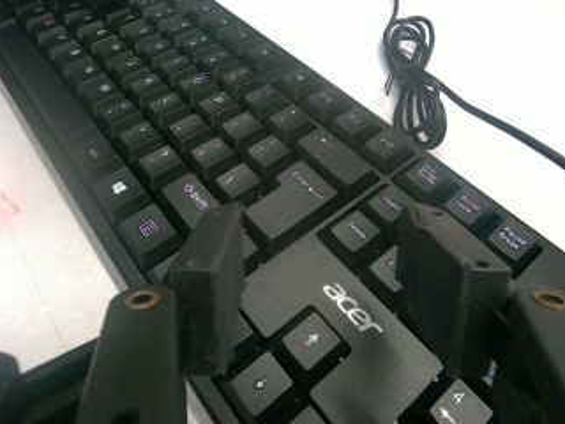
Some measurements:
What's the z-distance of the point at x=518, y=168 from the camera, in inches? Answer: 7.4 in
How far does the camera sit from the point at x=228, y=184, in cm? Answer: 14.9 cm
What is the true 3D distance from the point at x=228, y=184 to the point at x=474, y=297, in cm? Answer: 10.1 cm
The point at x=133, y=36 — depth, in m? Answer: 0.209 m
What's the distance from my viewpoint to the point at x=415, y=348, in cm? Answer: 11.8 cm
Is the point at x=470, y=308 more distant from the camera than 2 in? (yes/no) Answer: Yes
